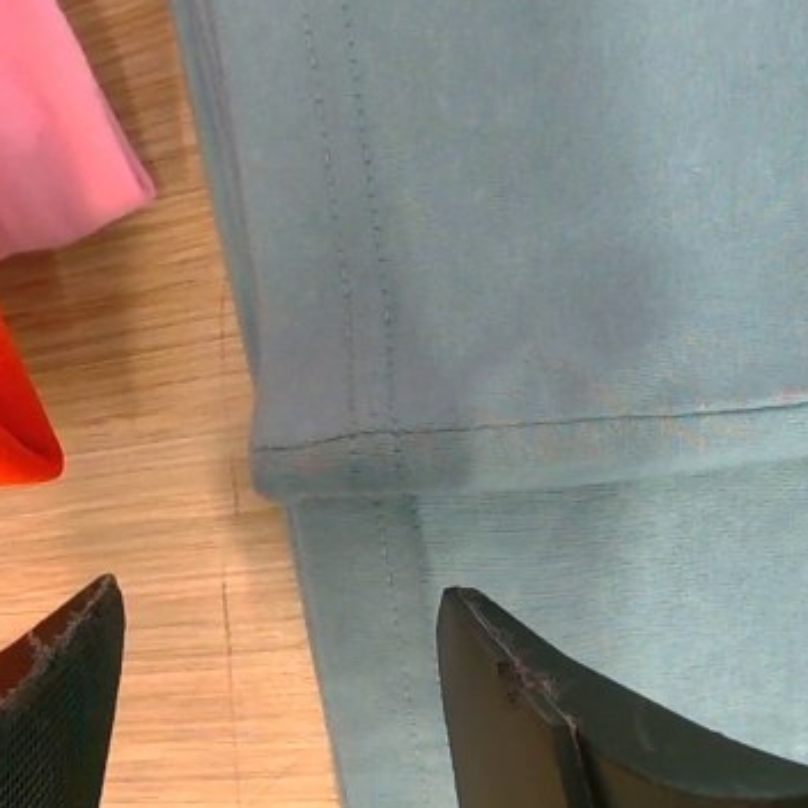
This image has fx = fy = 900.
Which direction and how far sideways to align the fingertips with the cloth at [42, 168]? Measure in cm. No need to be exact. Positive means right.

-4

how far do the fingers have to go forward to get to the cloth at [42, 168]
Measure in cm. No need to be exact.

5

